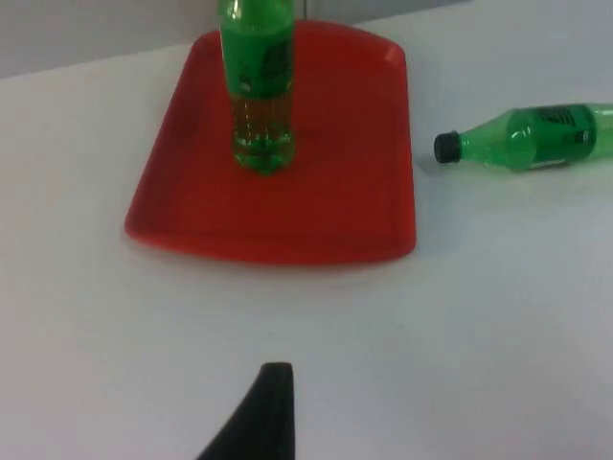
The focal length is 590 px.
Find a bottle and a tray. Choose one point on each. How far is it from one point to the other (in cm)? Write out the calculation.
Bottle: pixel (256, 28), depth ≈ 45.6 cm
Tray: pixel (339, 206), depth ≈ 54.7 cm
Offset in the image plane ≈ 14.9 cm
Depth offset = 54.7 − 45.6 = 9.1 cm
Straight-line distance = √(offset in the image plane² + depth offset²) = √(14.9² + 9.1²) = 17.5 cm
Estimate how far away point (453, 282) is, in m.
0.49
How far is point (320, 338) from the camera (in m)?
0.45
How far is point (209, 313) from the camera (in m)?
0.47
